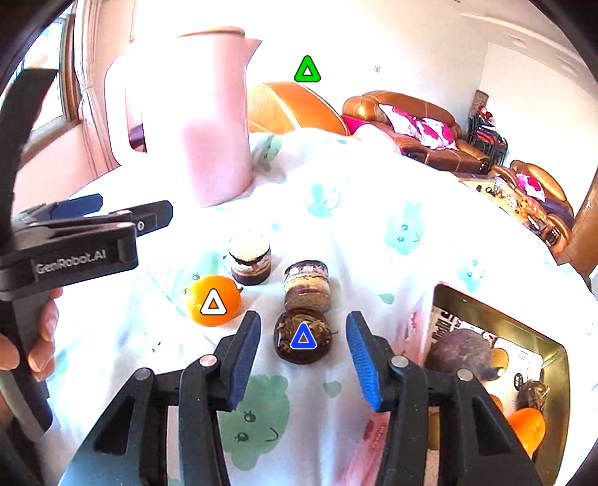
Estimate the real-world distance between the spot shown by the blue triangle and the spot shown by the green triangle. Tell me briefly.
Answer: Estimated: 249.8 cm.
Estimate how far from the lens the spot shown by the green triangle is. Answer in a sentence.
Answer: Its depth is about 171.4 cm.
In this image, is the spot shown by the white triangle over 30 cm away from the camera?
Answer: no
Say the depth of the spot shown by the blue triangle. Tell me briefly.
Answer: About 13.7 cm.
